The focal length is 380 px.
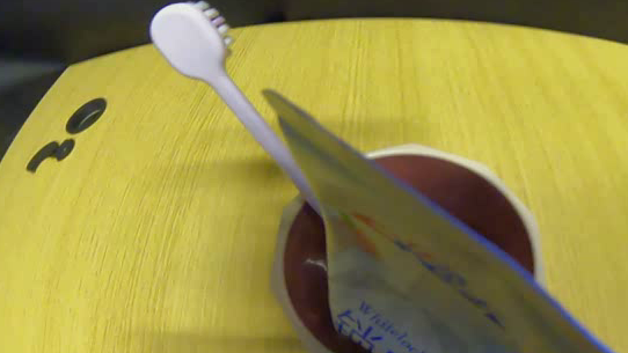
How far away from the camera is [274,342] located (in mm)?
175

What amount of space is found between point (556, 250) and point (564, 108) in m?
0.153

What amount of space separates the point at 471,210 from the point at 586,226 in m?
0.140

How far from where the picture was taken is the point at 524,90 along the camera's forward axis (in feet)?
0.882

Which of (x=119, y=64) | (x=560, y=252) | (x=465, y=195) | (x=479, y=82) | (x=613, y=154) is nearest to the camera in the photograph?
(x=465, y=195)

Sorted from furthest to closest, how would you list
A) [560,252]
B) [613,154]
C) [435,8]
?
[435,8], [613,154], [560,252]

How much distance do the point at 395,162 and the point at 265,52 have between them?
26.7cm

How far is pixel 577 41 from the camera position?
31.4 cm

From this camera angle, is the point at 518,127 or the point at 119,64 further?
the point at 119,64

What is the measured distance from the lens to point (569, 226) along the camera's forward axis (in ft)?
0.615

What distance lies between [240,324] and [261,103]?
0.616ft

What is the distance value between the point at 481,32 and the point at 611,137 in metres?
0.179

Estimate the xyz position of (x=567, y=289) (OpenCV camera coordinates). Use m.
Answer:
(0.140, 0.072, 0.163)

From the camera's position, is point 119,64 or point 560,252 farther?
point 119,64

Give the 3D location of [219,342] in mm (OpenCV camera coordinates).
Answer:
(-56, 97, 179)

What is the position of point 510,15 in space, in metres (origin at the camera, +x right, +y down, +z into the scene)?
(0.186, -0.197, 0.311)

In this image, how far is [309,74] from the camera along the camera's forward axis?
0.308 m

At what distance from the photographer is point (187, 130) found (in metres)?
0.286

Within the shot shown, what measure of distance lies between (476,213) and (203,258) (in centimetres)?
16.3

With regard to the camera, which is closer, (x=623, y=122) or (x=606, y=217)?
(x=606, y=217)

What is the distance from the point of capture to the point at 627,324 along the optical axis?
13.9 cm

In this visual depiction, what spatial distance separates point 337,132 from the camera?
260 millimetres

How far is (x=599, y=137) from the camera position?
22.9cm
